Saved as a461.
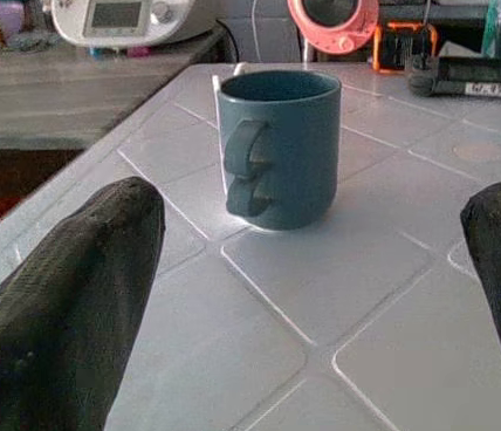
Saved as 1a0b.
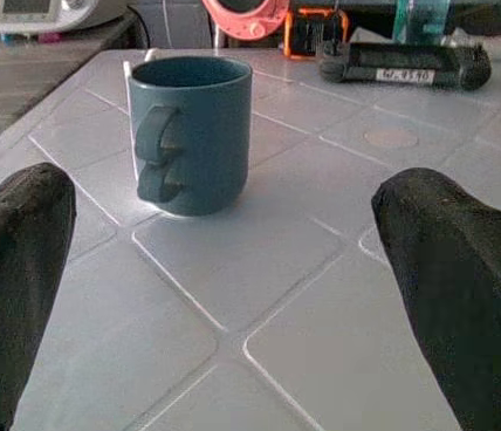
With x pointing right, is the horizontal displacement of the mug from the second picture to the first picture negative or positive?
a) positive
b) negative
a
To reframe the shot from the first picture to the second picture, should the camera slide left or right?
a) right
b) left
a
